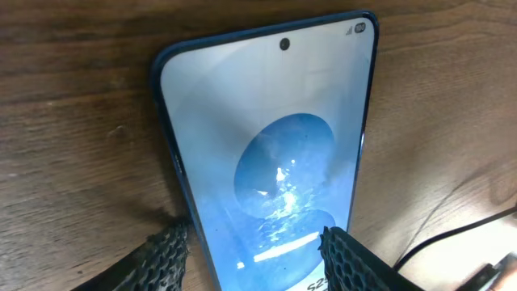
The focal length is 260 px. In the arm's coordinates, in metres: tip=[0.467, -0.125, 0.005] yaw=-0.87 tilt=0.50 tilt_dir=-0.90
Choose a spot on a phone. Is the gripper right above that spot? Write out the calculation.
Phone: at (261, 89)
Spot straight below the gripper: (248, 227)
Gap right in the image ≈ 0.003 m
Gap up in the image ≈ 0.054 m
Image right, in the arm's axes = (cos(yaw), sin(yaw)) = (cos(-0.87), sin(-0.87)) = (0.645, -0.764)
Image up, in the arm's axes = (-sin(yaw), cos(yaw)) = (0.764, 0.645)
Move = gap right × image right + gap up × image up = 0.003 × (0.645, -0.764) + 0.054 × (0.764, 0.645) = (0.043, 0.033) m
New position = tip + move = (0.467, -0.125) + (0.043, 0.033) = (0.510, -0.092) m
Length of the move = √(0.043² + 0.033²) = 0.054 m
Lined up (within 0.02 m)? 0.054 ≥ 0.02, so no
